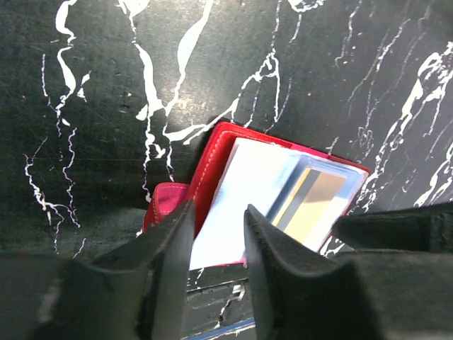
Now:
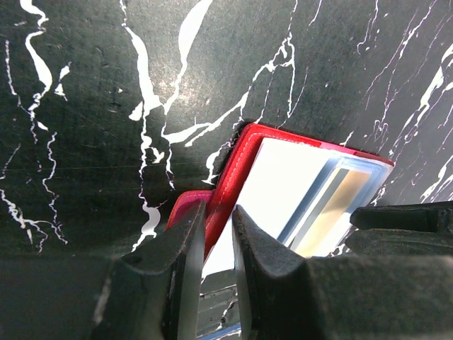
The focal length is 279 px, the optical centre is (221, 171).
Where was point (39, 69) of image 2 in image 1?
[66, 76]
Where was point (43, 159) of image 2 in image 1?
[64, 150]
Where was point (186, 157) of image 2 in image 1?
[184, 154]
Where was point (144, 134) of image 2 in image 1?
[148, 132]
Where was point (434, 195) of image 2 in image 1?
[428, 203]
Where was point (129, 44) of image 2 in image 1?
[137, 57]
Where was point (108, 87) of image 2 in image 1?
[120, 91]
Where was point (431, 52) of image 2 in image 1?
[407, 66]
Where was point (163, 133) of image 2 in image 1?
[165, 132]
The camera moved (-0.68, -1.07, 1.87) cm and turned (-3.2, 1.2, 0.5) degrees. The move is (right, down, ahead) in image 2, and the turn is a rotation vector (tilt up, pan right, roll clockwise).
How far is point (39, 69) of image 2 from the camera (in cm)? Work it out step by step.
In image 1: (66, 76)
Lens distortion: small
Without the rotation = (66, 76) rotated by (3.2, -1.2, -0.5) degrees = (54, 58)
Shift in x = 54 − 39 = 15 px
Pixels from centre = 54 − 221 = -167 px
Depth = (focal length × move right − pixels from centre × move ahead) ÷ shift = (279 × (-0.68) − (-167) × 1.87) ÷ 15 = (-189.72 − (-312.29)) ÷ 15 = 122.57 ÷ 15 = 8.2 cm
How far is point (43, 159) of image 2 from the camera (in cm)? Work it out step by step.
In image 1: (64, 150)
Lens distortion: small
Without the rotation = (64, 150) rotated by (3.2, -1.2, -0.5) degrees = (55, 135)
Shift in y = 135 − 159 = -24 px
Pixels from centre = 135 − 171 = -36 px
Depth = (focal length × move down − pixels from centre × move ahead) ÷ shift = (279 × (-1.07) − (-36) × 1.87) ÷ (-24) = (-298.53 − (-67.32)) ÷ (-24) = -231.21 ÷ (-24) = 9.6 cm
